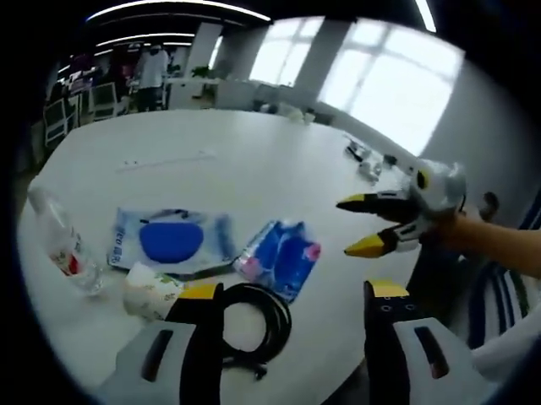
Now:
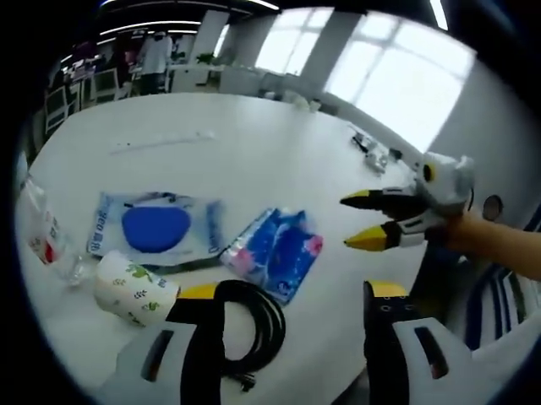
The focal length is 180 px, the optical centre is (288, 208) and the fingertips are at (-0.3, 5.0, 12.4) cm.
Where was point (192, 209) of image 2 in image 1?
[204, 224]
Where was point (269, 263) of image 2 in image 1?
[275, 268]
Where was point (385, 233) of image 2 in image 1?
[382, 241]
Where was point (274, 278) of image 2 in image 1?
[279, 280]
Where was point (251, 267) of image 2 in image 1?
[259, 272]
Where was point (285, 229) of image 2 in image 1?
[286, 239]
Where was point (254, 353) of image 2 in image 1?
[265, 345]
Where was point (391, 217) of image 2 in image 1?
[386, 219]
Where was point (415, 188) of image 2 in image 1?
[409, 192]
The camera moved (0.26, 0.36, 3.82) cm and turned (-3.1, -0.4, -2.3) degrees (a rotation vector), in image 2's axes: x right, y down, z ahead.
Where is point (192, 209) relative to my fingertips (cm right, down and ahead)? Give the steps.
Same point in image 1: (204, 224)
Lens distortion: too large to triangulate
Depth by eye ~ 24.2 cm
Right of the camera ~ -14.5 cm
Down from the camera ~ 0.2 cm
From the fingertips = (right, down, depth) - fingertips = (-14.5, 0.2, 24.2) - (-0.3, 5.0, 12.4) = (-14.2, -4.8, 11.8) cm
Between the fingers? no
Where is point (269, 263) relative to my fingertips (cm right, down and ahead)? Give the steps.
Same point in image 1: (275, 268)
Lens distortion: small
Corrected for the turn = (275, 268) rotated by (3.1, 0.4, 2.3) degrees = (274, 257)
Disparity in y = 257 - 263 = -6 px, too small to triangulate
Depth by eye ~ 20.0 cm
Right of the camera ~ -2.2 cm
Down from the camera ~ 6.4 cm
From the fingertips = (right, down, depth) - fingertips = (-2.2, 6.4, 20.0) - (-0.3, 5.0, 12.4) = (-1.9, 1.4, 7.6) cm
Between the fingers? no
